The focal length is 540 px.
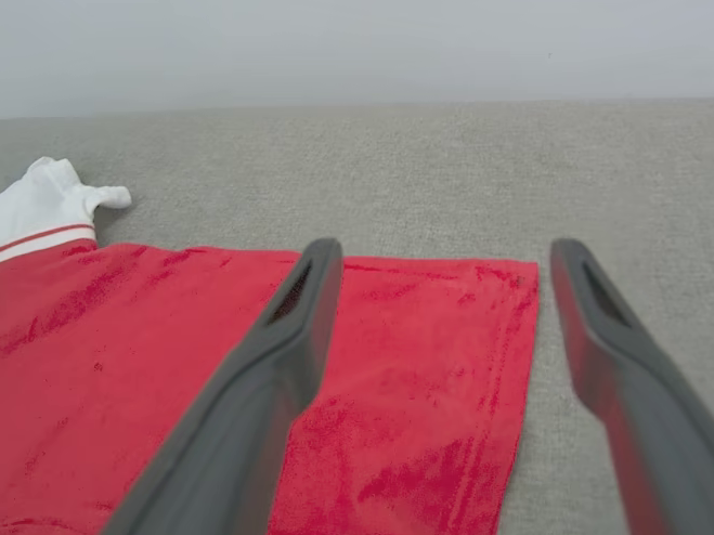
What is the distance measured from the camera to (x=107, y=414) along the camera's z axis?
277mm

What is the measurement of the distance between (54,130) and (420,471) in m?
0.51

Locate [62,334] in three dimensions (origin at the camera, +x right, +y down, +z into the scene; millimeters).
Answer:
(-161, 36, 321)

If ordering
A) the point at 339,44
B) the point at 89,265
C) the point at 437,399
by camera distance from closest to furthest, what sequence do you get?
1. the point at 437,399
2. the point at 89,265
3. the point at 339,44

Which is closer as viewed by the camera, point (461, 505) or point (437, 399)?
point (461, 505)

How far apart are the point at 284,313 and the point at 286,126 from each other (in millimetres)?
394

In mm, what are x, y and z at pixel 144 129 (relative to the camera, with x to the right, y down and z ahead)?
(-193, -128, 510)

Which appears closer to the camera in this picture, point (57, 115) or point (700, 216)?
point (700, 216)

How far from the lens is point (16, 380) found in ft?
1.00

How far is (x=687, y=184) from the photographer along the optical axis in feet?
0.99

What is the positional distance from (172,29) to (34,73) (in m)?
0.25

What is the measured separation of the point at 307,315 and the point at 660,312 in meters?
0.22

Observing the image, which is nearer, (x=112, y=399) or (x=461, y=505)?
(x=461, y=505)

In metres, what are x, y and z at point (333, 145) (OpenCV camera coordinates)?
(-0.018, -0.096, 0.417)

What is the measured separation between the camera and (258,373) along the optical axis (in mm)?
80

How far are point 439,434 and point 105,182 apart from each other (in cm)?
33.8

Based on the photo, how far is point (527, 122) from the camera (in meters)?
0.40

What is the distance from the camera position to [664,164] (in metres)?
0.32

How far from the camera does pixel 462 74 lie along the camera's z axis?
0.58 metres

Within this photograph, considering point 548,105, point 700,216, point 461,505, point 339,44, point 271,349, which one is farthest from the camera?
point 339,44

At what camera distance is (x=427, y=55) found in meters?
0.57

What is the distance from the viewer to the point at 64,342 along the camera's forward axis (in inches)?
12.43

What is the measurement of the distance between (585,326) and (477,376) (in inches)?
6.60
